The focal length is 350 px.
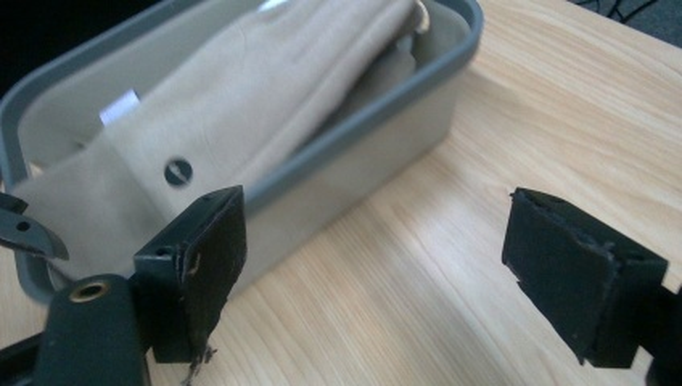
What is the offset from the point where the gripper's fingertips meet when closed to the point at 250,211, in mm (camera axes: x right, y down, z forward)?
(-50, 2, 48)

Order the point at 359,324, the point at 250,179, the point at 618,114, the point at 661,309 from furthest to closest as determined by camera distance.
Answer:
the point at 618,114, the point at 359,324, the point at 250,179, the point at 661,309

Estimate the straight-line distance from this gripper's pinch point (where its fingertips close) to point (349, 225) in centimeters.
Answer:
12.5

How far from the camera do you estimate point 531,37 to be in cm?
29.8

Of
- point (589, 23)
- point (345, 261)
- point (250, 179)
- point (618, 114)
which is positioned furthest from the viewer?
point (589, 23)

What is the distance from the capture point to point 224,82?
181mm

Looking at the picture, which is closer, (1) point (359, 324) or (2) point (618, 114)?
(1) point (359, 324)

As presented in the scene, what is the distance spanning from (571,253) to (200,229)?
7.8cm

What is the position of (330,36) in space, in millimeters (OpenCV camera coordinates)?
(-5, -78, 173)

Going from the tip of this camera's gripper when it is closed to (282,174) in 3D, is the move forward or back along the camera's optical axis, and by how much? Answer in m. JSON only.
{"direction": "forward", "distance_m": 0.045}

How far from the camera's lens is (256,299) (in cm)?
22.2

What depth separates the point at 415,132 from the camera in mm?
217

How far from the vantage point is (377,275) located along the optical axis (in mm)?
217

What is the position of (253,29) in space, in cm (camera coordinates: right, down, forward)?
(-4.7, -8.8, 18.7)

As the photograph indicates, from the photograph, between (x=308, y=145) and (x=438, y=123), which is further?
(x=438, y=123)

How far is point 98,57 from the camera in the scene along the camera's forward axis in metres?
0.248

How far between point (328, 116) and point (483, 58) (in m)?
0.192

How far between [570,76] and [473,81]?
7.2 cm

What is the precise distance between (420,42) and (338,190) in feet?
0.408

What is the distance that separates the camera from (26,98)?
232 millimetres

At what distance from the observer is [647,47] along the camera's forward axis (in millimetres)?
272

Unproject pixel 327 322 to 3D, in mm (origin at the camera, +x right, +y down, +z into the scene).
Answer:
(-8, 77, 208)

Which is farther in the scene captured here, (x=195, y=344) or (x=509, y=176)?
(x=509, y=176)

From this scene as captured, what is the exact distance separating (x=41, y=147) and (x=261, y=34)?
179mm

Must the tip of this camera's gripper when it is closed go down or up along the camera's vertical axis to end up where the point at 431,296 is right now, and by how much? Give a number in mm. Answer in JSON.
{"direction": "down", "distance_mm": 55}

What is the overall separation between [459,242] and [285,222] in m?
0.109

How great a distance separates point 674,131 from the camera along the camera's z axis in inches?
9.16
